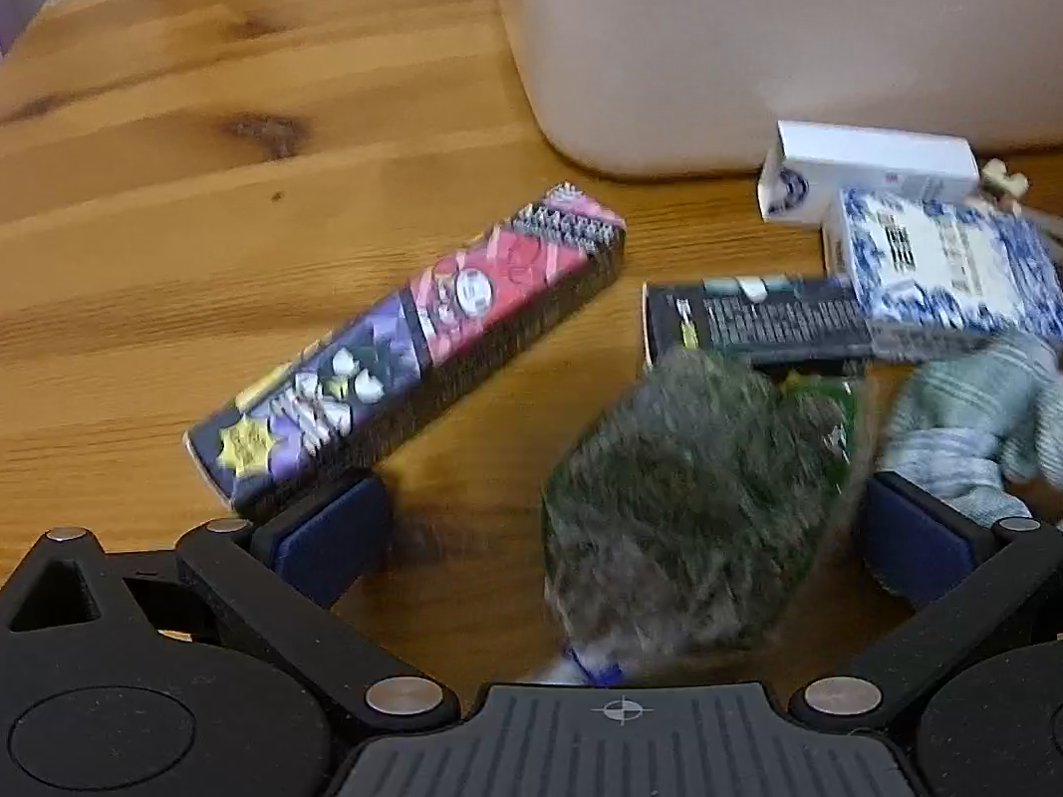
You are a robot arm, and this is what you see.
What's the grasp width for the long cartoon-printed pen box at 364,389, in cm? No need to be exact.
A gripper closing on the long cartoon-printed pen box at 364,389 needs an opening of about 3 cm.
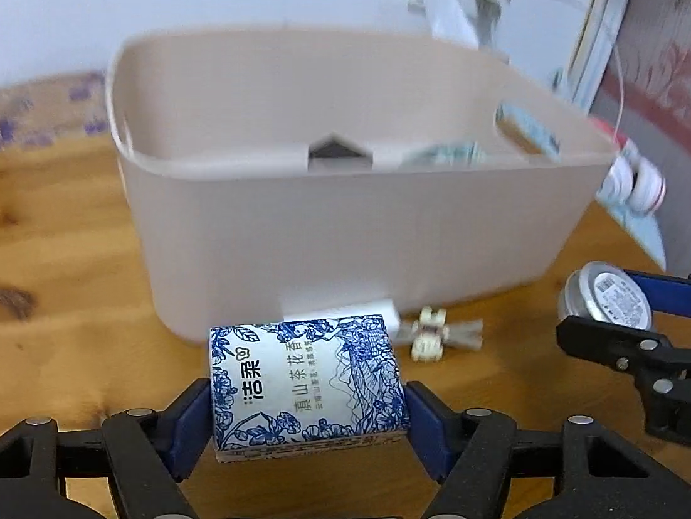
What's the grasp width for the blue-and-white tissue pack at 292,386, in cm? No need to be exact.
A gripper closing on the blue-and-white tissue pack at 292,386 needs an opening of about 6 cm.
